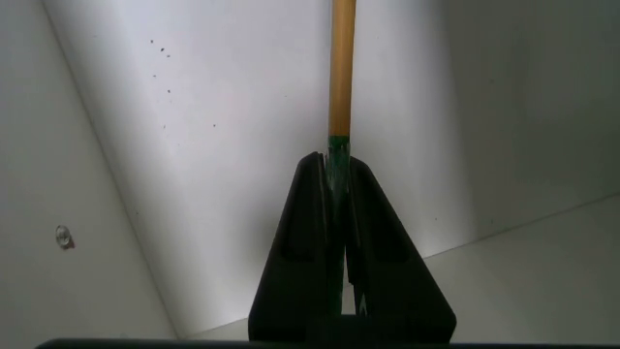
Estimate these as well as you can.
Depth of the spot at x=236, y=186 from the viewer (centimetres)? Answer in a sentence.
Looking through the camera, the spot at x=236, y=186 is about 18.2 centimetres away.
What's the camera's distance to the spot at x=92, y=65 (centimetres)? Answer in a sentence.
The range from the camera to the spot at x=92, y=65 is 16.3 centimetres.
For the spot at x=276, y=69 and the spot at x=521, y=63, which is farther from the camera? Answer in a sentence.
Of the spot at x=276, y=69 and the spot at x=521, y=63, the one farther from the camera is the spot at x=521, y=63.
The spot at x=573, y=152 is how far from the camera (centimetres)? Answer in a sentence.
The z-distance from the camera to the spot at x=573, y=152 is 23.1 centimetres.
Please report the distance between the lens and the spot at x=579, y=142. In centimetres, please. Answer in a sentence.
In this image, the depth of the spot at x=579, y=142 is roughly 23.0 centimetres.
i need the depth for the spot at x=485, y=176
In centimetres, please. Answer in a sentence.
The spot at x=485, y=176 has a depth from the camera of 22.5 centimetres.
